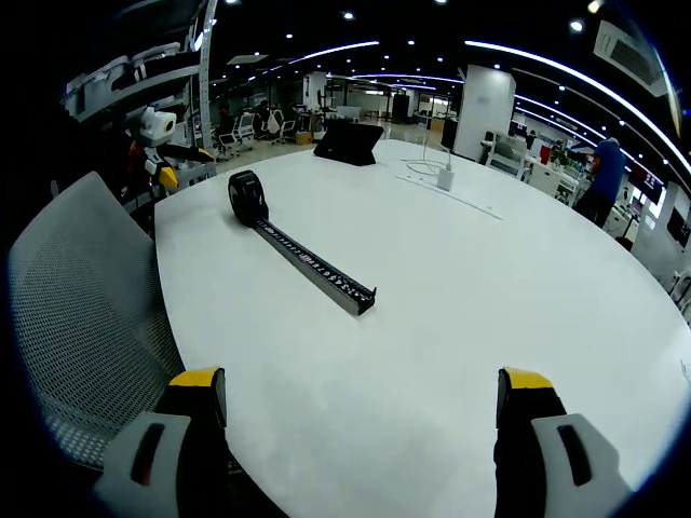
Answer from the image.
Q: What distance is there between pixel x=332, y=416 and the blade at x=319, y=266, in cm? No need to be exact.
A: 17 cm
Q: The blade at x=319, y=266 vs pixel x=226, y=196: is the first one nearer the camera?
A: yep
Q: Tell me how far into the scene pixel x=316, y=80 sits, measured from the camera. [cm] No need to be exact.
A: 489 cm
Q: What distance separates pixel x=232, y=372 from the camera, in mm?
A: 168 mm
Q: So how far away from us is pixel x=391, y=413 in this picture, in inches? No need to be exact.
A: 6 in
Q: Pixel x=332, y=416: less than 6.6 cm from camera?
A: nope
